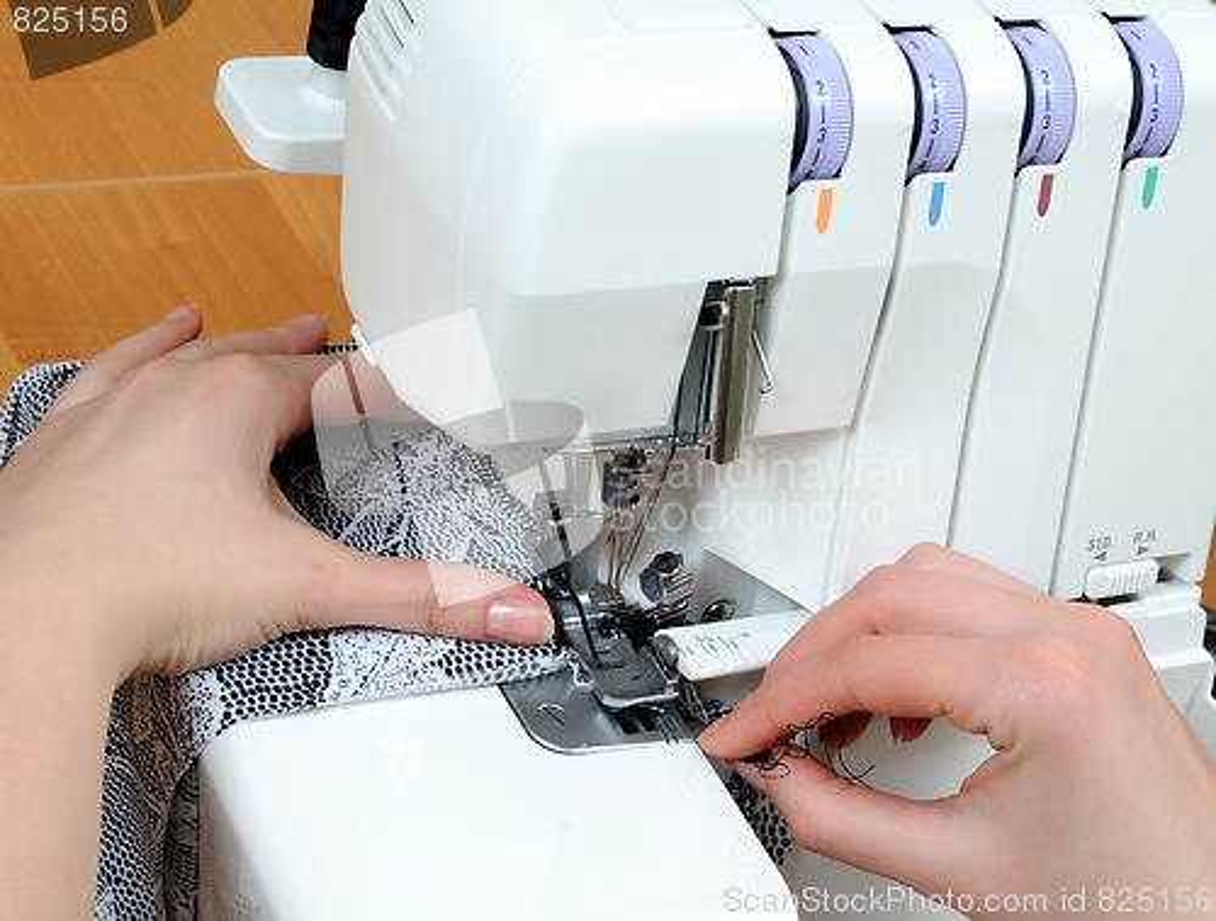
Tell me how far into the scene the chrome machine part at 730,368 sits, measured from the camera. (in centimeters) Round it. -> 82 cm.
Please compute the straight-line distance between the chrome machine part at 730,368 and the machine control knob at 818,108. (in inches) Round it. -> 3 in.
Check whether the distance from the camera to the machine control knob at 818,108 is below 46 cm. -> No.
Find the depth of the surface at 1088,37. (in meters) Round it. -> 0.84 m.
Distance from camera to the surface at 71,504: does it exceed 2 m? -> No.
